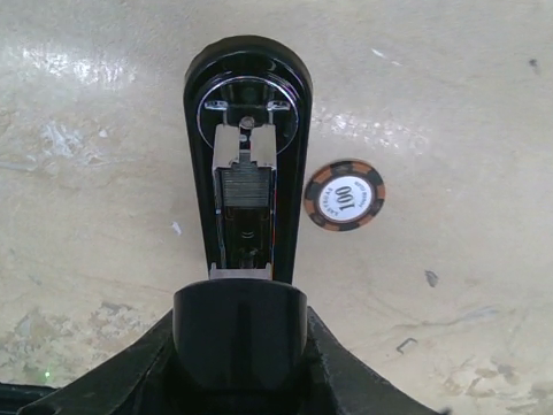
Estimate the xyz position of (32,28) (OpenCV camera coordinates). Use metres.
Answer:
(-0.093, -0.068, 0.189)

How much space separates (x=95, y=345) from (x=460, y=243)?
8.61 inches

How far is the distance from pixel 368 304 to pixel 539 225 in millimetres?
104

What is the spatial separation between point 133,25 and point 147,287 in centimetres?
13.8

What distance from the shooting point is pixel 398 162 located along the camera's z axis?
238 millimetres

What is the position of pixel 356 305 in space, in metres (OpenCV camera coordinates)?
(0.048, 0.058, 0.291)

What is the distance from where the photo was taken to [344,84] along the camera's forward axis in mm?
214

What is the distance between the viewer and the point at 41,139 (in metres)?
0.21

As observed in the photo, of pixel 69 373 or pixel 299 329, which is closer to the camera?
pixel 299 329

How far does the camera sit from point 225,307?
0.320ft

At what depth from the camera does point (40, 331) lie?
0.28 m

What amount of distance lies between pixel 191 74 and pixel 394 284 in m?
0.20

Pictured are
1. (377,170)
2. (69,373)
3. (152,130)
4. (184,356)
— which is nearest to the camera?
(184,356)

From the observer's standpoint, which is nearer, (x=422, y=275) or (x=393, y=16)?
(x=393, y=16)

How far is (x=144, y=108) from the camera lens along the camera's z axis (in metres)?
0.21

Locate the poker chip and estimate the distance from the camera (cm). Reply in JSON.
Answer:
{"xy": [344, 194], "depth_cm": 24.2}

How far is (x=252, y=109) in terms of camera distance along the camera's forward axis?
130mm

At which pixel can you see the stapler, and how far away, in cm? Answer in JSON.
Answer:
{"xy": [246, 158], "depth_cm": 13.0}

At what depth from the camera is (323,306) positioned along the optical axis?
289 mm
